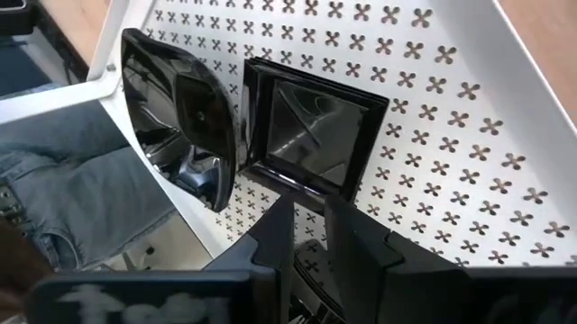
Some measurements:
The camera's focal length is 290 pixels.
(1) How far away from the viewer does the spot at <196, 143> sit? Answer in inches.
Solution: 6.5
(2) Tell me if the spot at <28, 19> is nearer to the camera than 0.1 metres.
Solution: nope
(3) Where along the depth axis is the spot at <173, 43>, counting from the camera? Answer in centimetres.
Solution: 17.8
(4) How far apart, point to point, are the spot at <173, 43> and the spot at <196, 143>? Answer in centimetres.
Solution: 6.6
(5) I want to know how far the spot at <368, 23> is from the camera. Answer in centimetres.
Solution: 11.6
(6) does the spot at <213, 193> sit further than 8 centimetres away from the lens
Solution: yep
